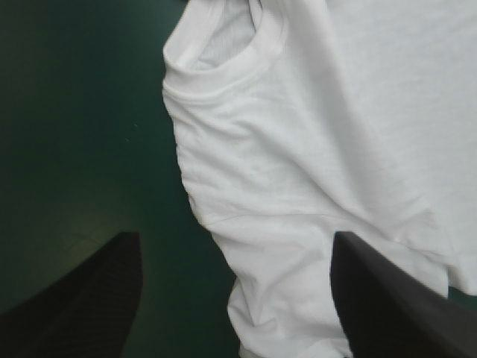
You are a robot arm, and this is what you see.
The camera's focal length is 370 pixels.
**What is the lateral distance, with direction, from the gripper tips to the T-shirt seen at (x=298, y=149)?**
right 4.9cm

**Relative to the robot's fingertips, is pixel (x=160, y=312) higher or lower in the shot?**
lower

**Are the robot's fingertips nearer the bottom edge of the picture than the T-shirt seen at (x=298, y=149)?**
yes

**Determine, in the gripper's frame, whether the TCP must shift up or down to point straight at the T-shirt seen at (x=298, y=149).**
down

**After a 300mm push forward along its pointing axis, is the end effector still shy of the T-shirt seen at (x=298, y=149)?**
no

